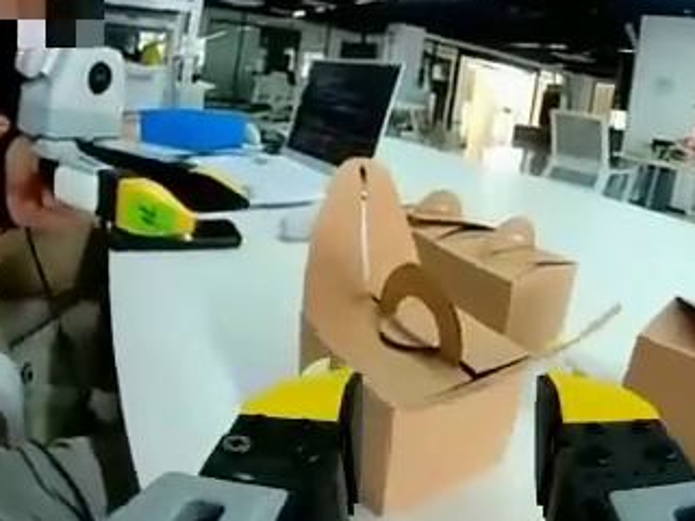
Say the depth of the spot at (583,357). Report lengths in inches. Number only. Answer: 14.6
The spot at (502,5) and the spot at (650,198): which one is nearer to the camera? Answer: spot at (650,198)
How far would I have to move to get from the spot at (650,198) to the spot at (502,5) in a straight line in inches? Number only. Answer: 114.1
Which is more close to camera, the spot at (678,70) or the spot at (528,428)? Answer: spot at (528,428)
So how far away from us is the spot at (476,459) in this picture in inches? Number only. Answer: 9.6
